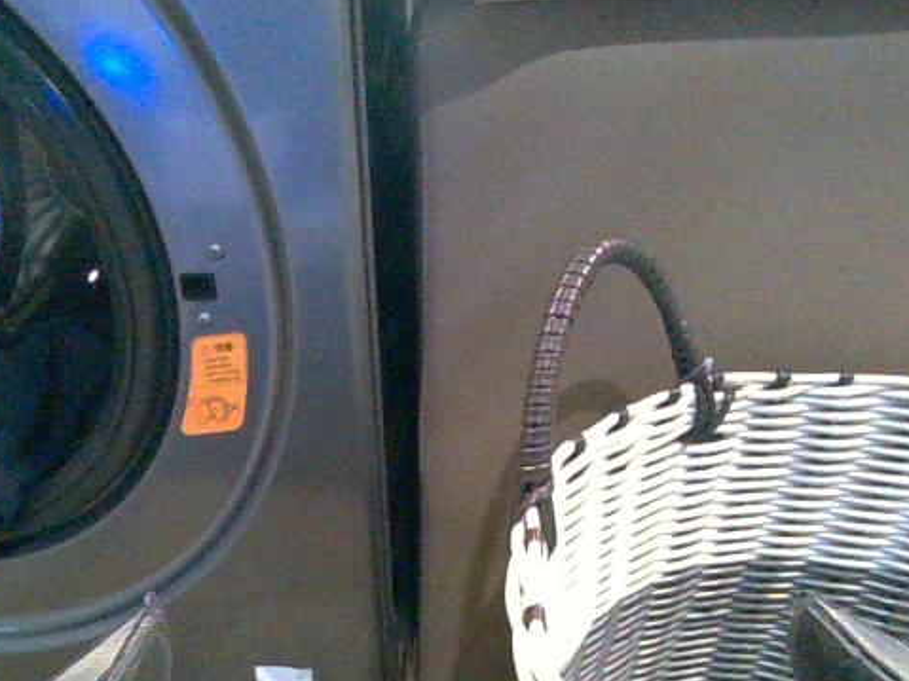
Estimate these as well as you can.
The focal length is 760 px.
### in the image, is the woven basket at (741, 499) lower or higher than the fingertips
higher

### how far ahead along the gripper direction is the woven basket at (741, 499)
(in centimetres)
23.9

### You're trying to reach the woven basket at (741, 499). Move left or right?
right

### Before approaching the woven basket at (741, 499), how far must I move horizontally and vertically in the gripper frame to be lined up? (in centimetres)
right by 16.2, down by 14.1

